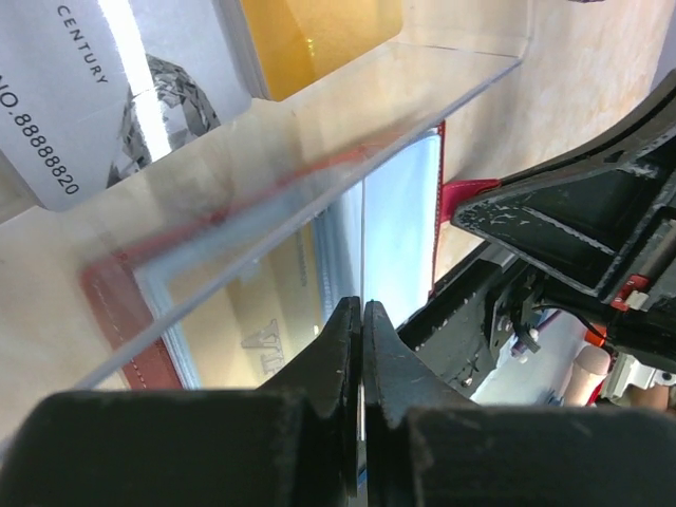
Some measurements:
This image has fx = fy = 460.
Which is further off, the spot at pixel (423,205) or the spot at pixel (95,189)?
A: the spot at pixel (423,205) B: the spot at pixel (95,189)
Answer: A: the spot at pixel (423,205)
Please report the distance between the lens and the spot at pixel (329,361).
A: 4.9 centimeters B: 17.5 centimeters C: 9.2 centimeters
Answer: C: 9.2 centimeters
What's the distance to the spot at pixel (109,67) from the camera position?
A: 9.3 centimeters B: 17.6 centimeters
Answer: A: 9.3 centimeters
